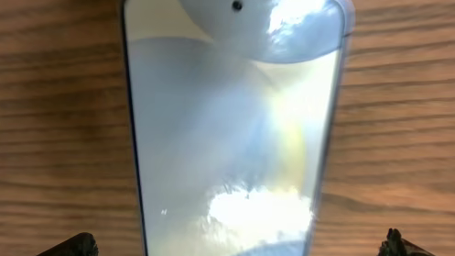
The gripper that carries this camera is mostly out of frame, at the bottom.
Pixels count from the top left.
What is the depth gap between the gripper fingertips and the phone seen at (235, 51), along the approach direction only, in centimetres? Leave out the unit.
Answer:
3.3
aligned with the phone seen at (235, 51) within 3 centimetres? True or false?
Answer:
false
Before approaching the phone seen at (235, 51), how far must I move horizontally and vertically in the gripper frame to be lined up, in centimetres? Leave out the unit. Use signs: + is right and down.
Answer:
-0.2, -5.7
